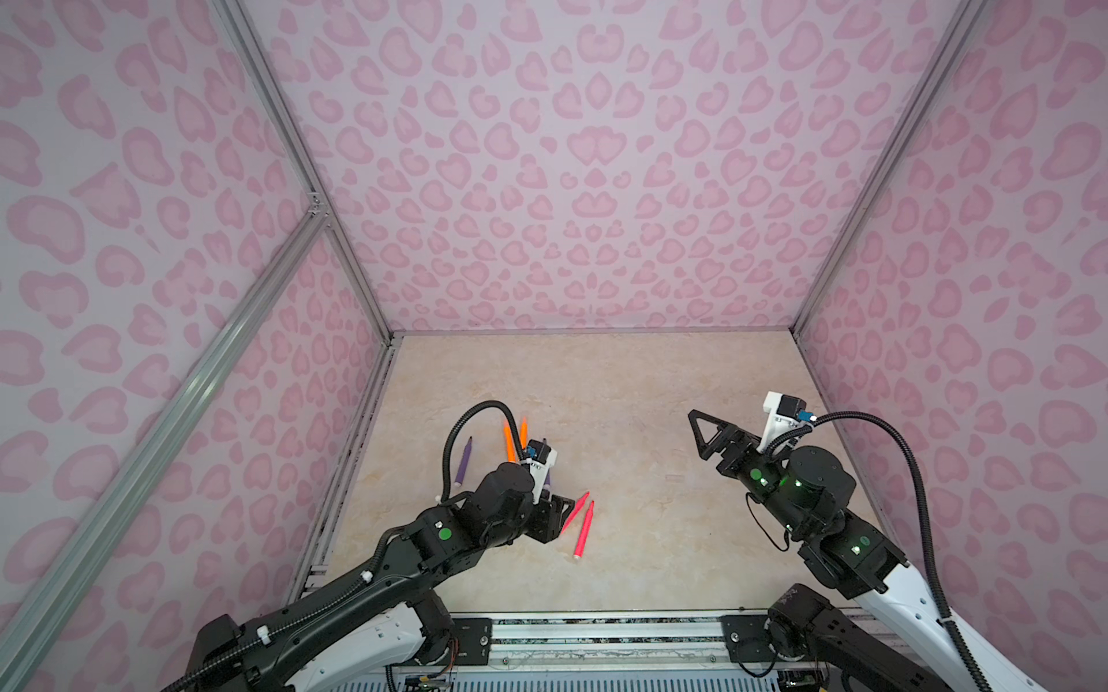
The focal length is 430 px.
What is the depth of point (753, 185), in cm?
94.9
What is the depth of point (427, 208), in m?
0.98
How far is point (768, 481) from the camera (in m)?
0.58
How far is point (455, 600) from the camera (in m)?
0.80
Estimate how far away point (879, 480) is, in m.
0.97
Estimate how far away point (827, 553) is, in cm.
51.4
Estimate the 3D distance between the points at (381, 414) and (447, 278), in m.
0.38
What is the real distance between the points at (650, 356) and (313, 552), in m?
0.91
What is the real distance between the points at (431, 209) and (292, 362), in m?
0.44
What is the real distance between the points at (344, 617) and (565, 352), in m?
0.82
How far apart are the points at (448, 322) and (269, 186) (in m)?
0.53
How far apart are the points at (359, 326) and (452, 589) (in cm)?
71.0
